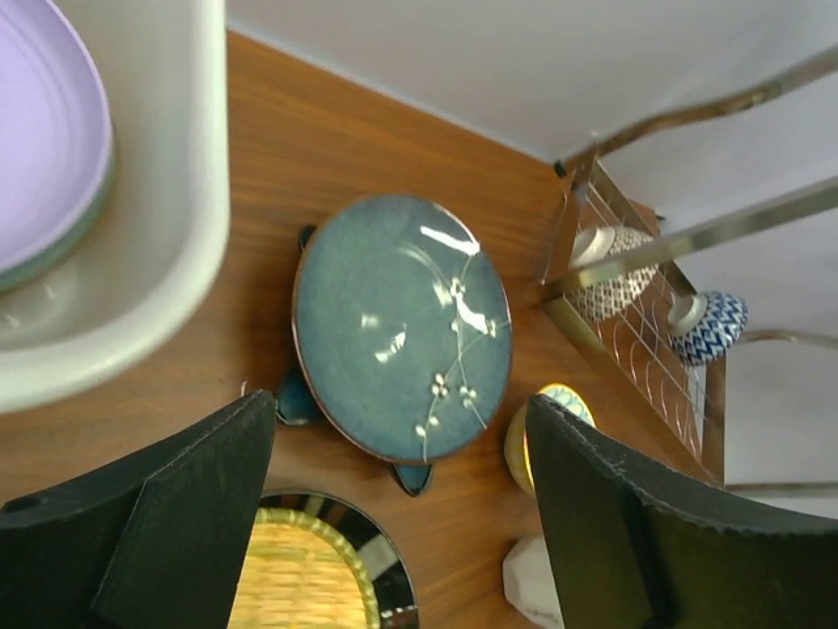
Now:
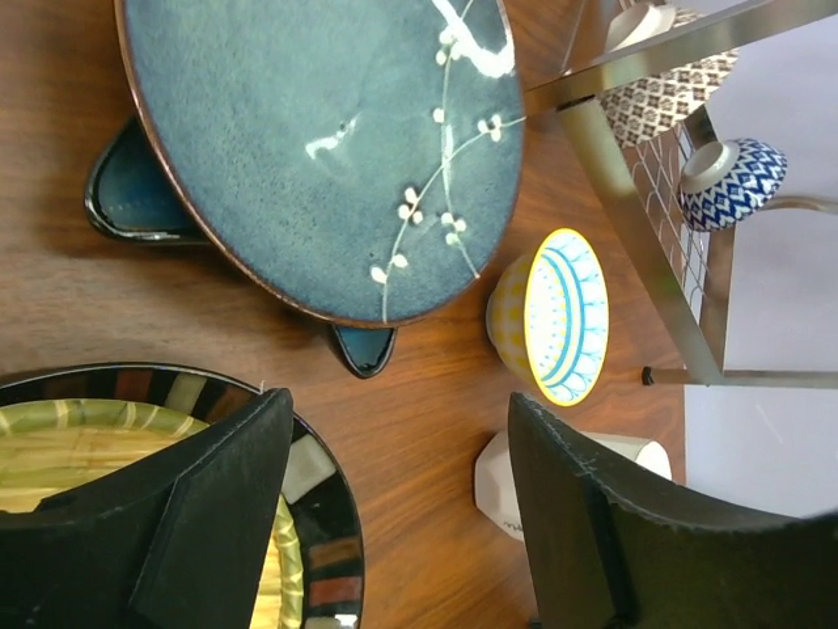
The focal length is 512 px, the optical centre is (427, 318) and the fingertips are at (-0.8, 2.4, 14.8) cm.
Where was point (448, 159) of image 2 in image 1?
[462, 352]
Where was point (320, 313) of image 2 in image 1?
[386, 457]
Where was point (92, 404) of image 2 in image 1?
[275, 511]
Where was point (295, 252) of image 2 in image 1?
[372, 422]
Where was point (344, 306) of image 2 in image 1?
[400, 452]
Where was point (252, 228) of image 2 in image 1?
[349, 412]
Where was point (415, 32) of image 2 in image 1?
[435, 284]
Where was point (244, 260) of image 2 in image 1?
[345, 430]
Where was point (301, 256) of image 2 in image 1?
[375, 424]
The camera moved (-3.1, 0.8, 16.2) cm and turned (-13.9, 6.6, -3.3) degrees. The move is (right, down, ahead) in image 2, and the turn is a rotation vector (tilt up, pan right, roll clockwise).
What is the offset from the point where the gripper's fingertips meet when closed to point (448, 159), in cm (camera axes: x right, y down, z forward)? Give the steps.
Same point in image 1: (462, 352)
Lens distortion: small
With the camera's turn undone = (462, 352) rotated by (13.9, -6.6, 3.3) degrees = (404, 227)
Parallax in y = 227 - 159 = 68 px
Pixels from centre = 227 - 318 = -91 px
Depth = (focal length × move down - pixels from centre × move ahead) / parallax = (512 × 0.8 - (-91) × 16.2) / 68 = (409.6 - (-1474.2)) / 68 = 1883.8 / 68 = 27.7 cm
Right of the camera = (x - centre x) × depth / focal length = (448 - 427) × 27.7 / 512 = 1.1 cm
Down from the camera = (y - centre y) × depth / focal length = (159 - 318) × 27.7 / 512 = -8.6 cm
From the fingertips = (right, down, depth) - fingertips = (1.1, -8.6, 27.7) - (-0.8, 2.4, 14.8) = (1.9, -11.0, 12.9) cm
Would closing now pinch that exact spot? no
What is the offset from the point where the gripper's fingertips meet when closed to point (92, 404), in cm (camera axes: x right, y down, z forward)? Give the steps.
Same point in image 1: (275, 511)
Lens distortion: small
With the camera's turn undone = (275, 511) rotated by (13.9, -6.6, 3.3) degrees = (212, 373)
Parallax in x = 212 - 92 = 120 px
Pixels from centre = 212 - 427 = -215 px
Depth = (focal length × move right - pixels from centre × move ahead) / parallax = (512 × (-3.1) - (-215) × 16.2) / 120 = (-1587.2 - (-3483)) / 120 = 1895.8 / 120 = 15.8 cm
Right of the camera ≈ -10.5 cm
Down from the camera ≈ 2.7 cm
From the fingertips = (right, down, depth) - fingertips = (-10.5, 2.7, 15.8) - (-0.8, 2.4, 14.8) = (-9.7, 0.3, 1.0) cm
Would closing now pinch that exact spot? no
